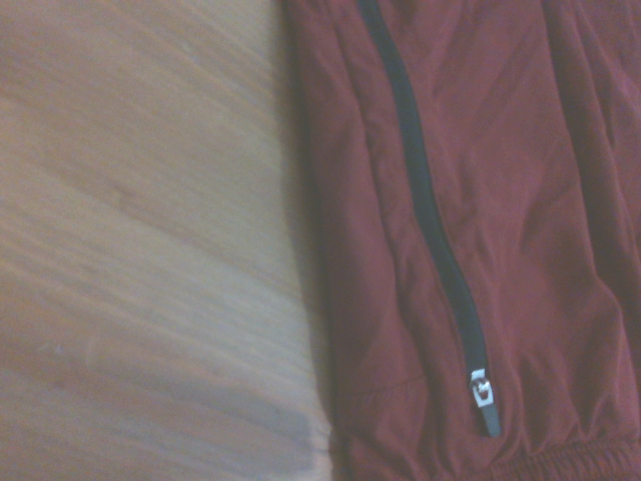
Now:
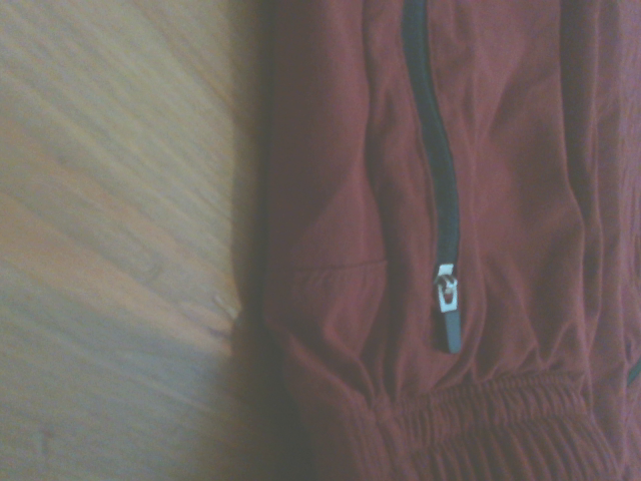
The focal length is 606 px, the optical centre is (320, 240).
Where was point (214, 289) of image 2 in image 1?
[316, 422]
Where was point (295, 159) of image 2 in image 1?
[354, 327]
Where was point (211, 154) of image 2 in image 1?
[300, 337]
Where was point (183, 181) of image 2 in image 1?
[285, 360]
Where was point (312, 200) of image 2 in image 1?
[369, 353]
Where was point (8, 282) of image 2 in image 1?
[200, 447]
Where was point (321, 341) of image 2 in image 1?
[393, 446]
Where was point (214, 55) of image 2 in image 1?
[292, 276]
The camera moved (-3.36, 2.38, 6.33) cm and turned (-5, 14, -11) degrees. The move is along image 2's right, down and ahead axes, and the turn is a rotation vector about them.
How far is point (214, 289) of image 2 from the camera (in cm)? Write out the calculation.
Match in image 1: (316, 422)
Lens distortion: small
Without the rotation = (316, 422) rotated by (5, -14, 11) degrees = (136, 353)
Disparity in x = 136 − 214 = -78 px
Pixels from centre = 136 − 320 = -184 px
Depth = (focal length × move right − pixels from centre × move ahead) / disparity = (606 × (-3.36) − (-184) × 6.33) / (-78) = (-2036.16 − (-1164.72)) / (-78) = -871.44 / (-78) = 11.2 cm
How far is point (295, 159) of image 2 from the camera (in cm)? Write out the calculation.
Match in image 1: (354, 327)
Lens distortion: small
Without the rotation = (354, 327) rotated by (5, -14, 11) degrees = (193, 265)
Disparity in y = 265 − 159 = 106 px
Pixels from centre = 265 − 240 = 25 px
Depth = (focal length × move down − pixels from centre × move ahead) / disparity = (606 × 2.38 − 25 × 6.33) / 106 = (1442.28 − 158.25) / 106 = 1284.03 / 106 = 12.1 cm
